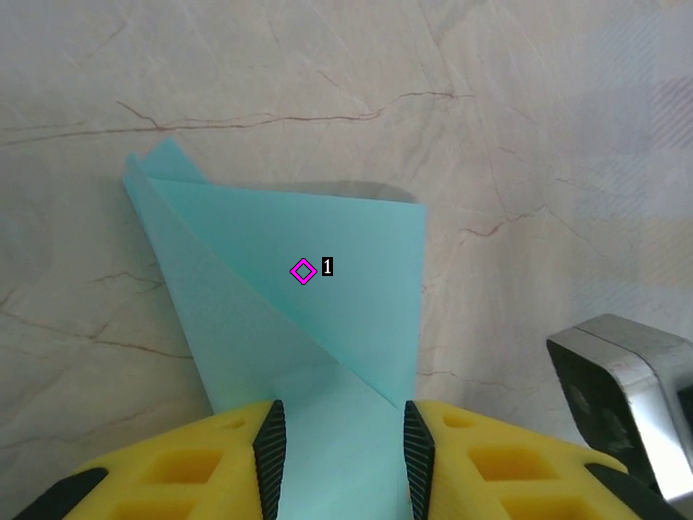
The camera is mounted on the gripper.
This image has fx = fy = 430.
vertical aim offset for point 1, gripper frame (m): up 0.025
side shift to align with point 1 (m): left 0.010
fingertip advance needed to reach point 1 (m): 0.023
